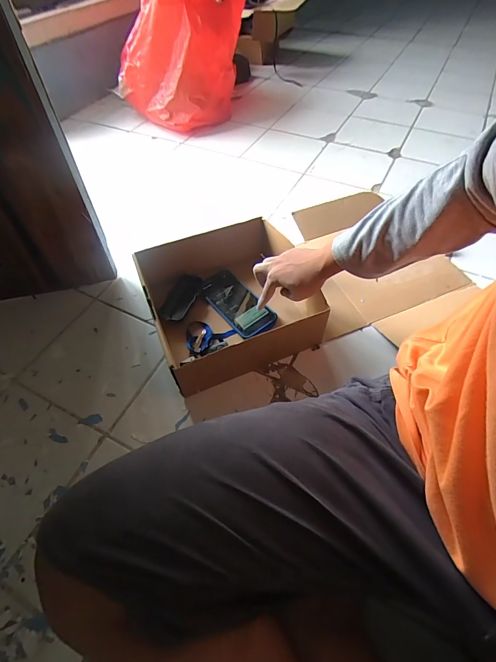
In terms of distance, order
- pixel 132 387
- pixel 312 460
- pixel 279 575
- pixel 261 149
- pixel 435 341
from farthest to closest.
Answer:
pixel 261 149 > pixel 132 387 > pixel 435 341 > pixel 312 460 > pixel 279 575

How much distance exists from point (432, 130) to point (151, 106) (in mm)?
896

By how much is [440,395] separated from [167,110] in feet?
3.678

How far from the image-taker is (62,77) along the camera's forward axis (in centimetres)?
111.0

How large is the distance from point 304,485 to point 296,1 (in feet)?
6.470

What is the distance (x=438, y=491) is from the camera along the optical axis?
0.971 ft

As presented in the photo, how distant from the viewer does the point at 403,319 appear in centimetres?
62.9

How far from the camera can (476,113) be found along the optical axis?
1.178 meters

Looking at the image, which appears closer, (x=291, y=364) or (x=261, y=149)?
(x=291, y=364)

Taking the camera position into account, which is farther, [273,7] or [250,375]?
[273,7]

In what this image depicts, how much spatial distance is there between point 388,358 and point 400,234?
0.241 meters

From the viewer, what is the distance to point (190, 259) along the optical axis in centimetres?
65.3

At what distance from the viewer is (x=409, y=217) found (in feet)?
1.292

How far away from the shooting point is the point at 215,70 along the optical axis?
1.033 m

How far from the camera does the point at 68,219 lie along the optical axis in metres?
0.568

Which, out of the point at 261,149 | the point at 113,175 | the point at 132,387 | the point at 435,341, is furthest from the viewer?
the point at 113,175

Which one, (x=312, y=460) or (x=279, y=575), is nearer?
(x=279, y=575)

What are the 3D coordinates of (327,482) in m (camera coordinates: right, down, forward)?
(0.072, 0.138, 0.309)

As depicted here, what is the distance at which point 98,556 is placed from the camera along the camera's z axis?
0.810 feet

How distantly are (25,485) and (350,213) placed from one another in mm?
828

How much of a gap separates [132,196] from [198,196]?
0.247 meters

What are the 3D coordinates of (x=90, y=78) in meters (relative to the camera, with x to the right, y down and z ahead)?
(-0.521, -0.833, 1.118)

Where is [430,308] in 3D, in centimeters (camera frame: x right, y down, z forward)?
(34.5, -4.2, 64.2)
